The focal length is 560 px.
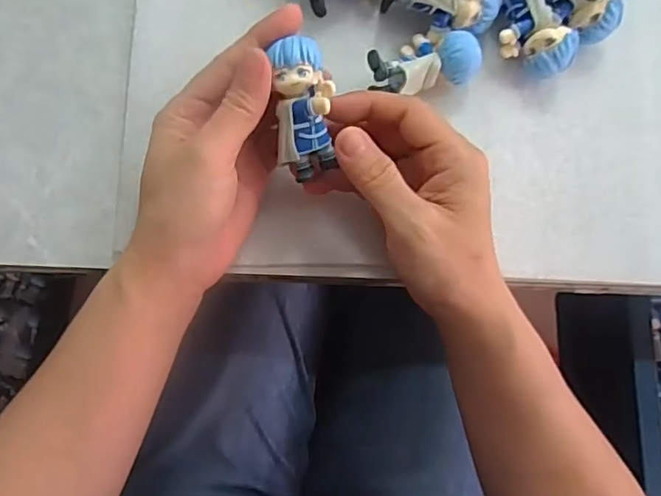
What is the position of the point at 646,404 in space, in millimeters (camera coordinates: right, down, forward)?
(260, 134, 503)

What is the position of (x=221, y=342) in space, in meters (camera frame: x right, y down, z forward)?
(-0.091, 0.078, 0.441)

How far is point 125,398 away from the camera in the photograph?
0.263m

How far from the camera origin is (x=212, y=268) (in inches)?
10.69

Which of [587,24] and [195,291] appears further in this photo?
[587,24]

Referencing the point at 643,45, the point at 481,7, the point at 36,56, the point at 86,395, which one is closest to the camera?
the point at 86,395

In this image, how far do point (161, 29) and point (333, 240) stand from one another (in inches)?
5.98

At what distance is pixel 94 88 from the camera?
299 mm

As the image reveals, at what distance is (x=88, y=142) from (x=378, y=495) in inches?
14.48

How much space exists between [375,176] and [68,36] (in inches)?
7.53

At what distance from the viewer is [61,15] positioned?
0.303 metres

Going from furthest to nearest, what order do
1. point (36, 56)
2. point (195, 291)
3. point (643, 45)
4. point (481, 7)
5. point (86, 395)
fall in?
point (643, 45)
point (481, 7)
point (36, 56)
point (195, 291)
point (86, 395)

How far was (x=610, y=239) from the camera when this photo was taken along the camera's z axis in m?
0.350

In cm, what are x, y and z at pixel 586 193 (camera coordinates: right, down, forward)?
(14.6, -3.0, 35.3)

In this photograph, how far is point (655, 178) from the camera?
36.4cm

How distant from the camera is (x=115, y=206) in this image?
0.955 ft

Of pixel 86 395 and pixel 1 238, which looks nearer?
pixel 86 395

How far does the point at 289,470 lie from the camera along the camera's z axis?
0.467 metres

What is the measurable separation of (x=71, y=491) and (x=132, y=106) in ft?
0.660

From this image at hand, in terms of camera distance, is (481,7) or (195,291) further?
(481,7)

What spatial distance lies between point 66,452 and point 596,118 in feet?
1.141

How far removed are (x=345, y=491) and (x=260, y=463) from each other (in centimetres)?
9.0

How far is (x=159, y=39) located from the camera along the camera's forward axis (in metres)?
0.307
